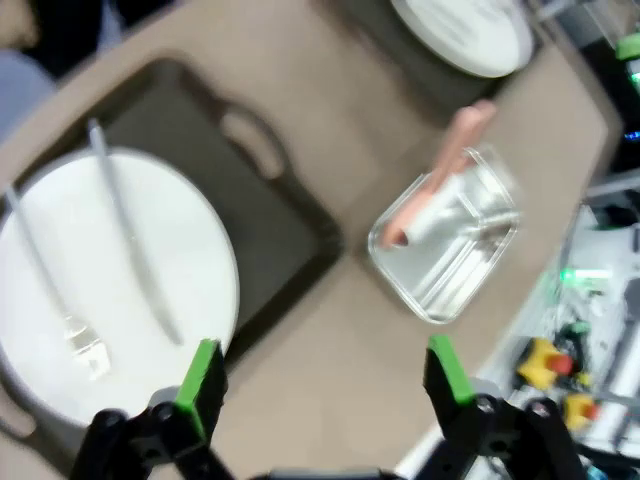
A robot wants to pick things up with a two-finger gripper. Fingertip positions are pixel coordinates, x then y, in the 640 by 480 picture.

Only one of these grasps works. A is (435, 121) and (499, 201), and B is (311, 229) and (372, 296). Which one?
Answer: A

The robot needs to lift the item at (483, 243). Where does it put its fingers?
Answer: [[446, 110], [476, 147]]

